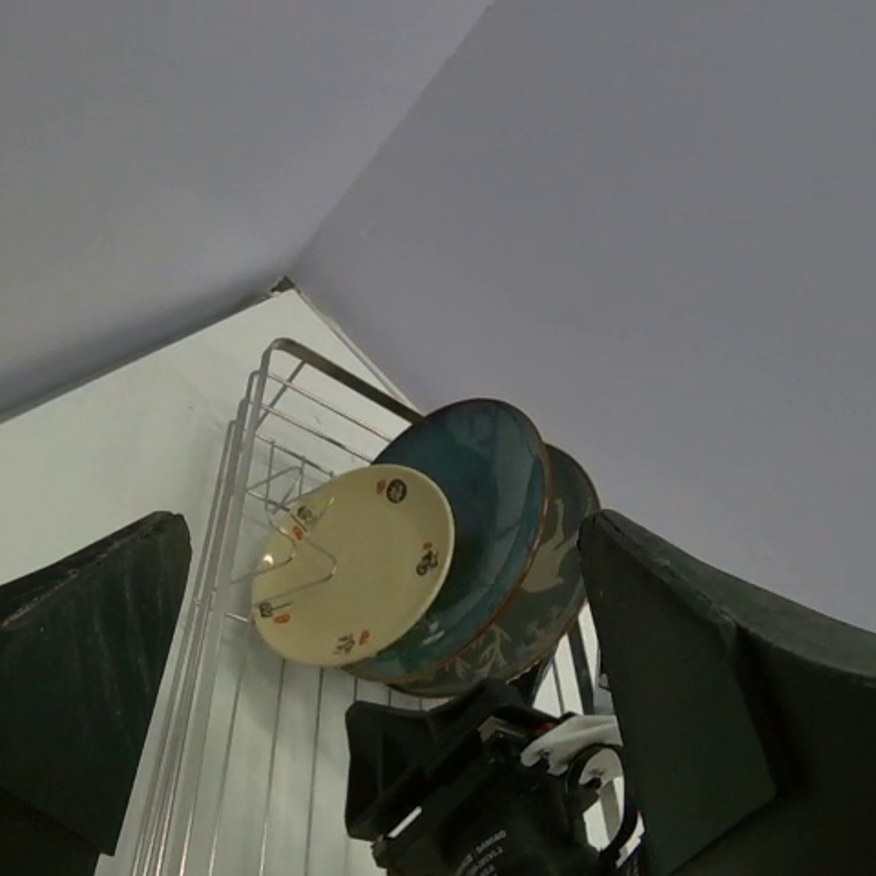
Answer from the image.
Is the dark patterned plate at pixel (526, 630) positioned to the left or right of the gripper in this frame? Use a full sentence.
Aligning the TCP with the dark patterned plate at pixel (526, 630) requires a shift to the right.
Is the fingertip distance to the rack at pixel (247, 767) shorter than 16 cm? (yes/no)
no
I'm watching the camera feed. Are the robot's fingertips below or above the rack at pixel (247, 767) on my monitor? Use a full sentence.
The robot's fingertips appear above the rack at pixel (247, 767) in the image.
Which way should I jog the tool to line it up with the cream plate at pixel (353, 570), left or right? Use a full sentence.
To reach the cream plate at pixel (353, 570), the hand has to go left.
